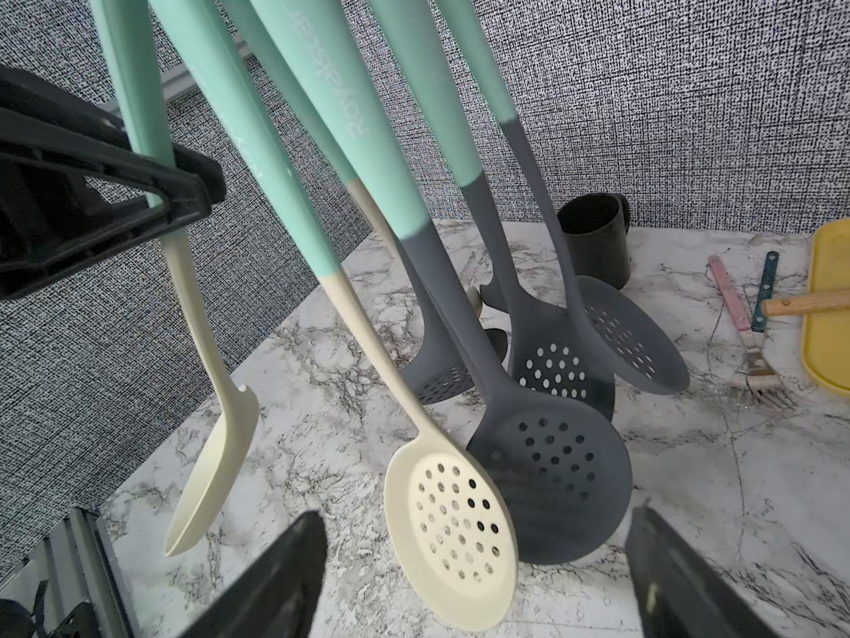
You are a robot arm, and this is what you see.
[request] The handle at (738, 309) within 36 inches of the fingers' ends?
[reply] yes
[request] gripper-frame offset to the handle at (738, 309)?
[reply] right: 11.0 inches, down: 3.9 inches, forward: 12.6 inches
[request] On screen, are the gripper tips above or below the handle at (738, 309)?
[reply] below
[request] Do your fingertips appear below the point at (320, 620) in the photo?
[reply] no
